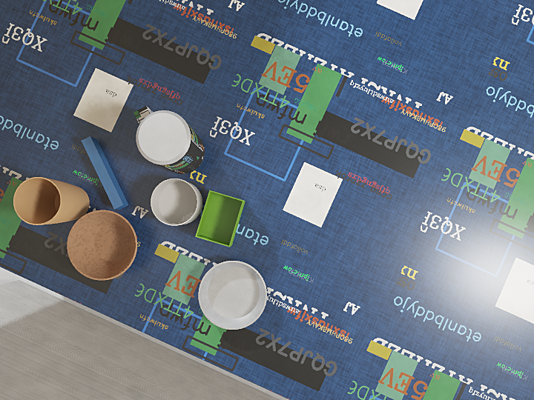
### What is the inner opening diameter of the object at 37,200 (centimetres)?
~5.8 centimeters

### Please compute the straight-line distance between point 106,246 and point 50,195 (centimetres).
~10.7 centimeters

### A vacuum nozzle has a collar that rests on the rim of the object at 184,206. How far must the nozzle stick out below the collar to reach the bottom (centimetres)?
~3.6 centimeters

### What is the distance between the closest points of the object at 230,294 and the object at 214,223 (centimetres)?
~2.0 centimeters

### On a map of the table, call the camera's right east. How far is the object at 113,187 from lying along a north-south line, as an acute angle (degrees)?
~28°

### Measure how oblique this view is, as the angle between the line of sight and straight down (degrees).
~2°

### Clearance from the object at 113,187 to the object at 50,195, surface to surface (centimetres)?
~3.2 centimeters

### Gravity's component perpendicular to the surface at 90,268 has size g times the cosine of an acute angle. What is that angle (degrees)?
~66°

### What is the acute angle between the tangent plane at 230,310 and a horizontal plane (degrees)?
~0°

